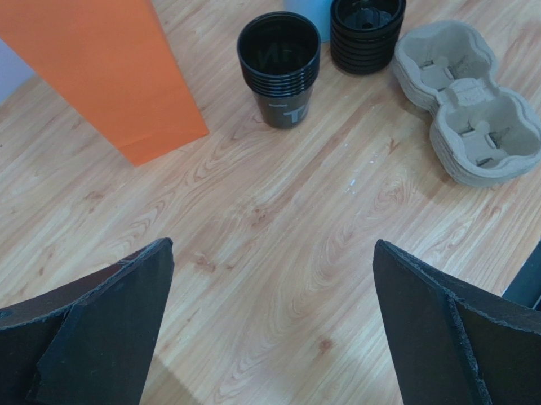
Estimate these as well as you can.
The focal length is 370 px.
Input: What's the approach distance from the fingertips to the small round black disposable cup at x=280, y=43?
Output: I'd say 13.6 inches.
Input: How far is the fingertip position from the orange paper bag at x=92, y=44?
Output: The orange paper bag is 11.0 inches away.
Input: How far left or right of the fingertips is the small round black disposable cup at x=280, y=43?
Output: For the small round black disposable cup at x=280, y=43: 0.2 inches to the right.
